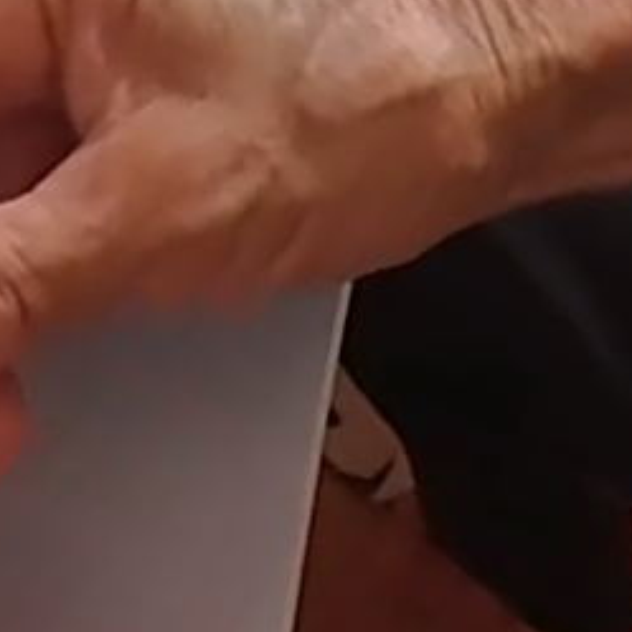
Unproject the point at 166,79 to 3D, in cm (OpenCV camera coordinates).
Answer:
(-2.1, -3.3, 21.2)

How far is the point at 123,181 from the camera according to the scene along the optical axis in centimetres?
20.5

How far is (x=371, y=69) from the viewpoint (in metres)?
0.212

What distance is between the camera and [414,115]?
0.214 metres

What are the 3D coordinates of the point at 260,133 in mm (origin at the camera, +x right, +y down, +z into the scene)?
(-8, -25, 207)

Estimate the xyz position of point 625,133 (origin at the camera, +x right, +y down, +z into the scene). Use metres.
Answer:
(0.051, -0.030, 0.245)

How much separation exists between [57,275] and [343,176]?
41 millimetres

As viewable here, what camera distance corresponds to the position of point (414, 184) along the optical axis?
220 millimetres

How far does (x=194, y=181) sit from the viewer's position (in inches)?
8.06

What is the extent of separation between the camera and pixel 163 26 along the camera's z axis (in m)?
0.211

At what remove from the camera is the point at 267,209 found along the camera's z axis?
208 mm

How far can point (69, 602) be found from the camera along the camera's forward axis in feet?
0.876

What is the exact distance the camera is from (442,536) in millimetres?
802
